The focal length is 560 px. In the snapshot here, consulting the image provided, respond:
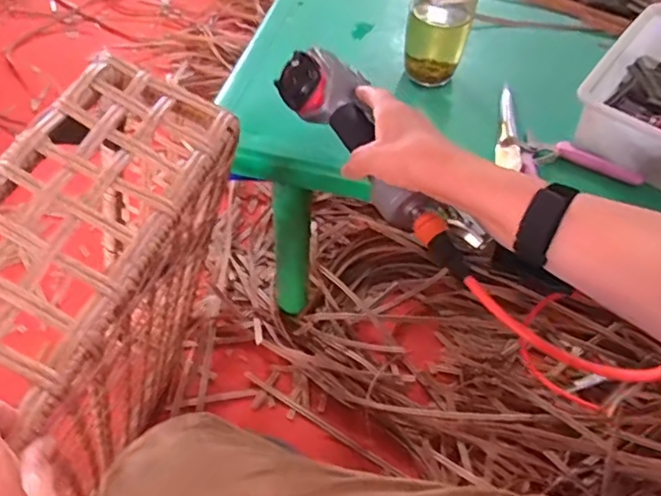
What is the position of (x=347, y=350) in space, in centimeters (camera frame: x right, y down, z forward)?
(3.0, 18.9, 103.8)

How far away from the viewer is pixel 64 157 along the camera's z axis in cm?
42.0

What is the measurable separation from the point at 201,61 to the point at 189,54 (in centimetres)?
5.0

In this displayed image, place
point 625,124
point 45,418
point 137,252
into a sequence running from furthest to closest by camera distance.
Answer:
point 625,124, point 137,252, point 45,418

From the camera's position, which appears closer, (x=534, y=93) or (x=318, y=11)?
(x=534, y=93)

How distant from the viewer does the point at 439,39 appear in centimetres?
72.9

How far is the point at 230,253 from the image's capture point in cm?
116.8

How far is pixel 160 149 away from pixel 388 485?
0.337m

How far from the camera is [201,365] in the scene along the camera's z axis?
1.003 meters

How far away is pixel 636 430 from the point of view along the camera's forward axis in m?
0.965

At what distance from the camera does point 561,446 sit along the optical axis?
3.115ft

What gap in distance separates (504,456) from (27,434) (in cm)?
81.0

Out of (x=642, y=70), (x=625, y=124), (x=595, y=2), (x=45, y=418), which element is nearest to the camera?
(x=45, y=418)

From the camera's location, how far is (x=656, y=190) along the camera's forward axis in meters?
0.669

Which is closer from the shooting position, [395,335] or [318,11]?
[318,11]

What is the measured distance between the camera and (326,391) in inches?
39.10

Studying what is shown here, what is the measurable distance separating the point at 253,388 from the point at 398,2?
73.6 centimetres

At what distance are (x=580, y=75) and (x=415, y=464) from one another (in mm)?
663

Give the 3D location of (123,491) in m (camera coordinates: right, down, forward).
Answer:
(-0.165, 0.195, 0.441)

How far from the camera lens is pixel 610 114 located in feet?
2.073

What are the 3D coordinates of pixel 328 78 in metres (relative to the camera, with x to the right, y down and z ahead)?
(-0.003, -0.164, 0.550)

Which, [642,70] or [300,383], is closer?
[642,70]

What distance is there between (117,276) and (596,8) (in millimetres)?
895
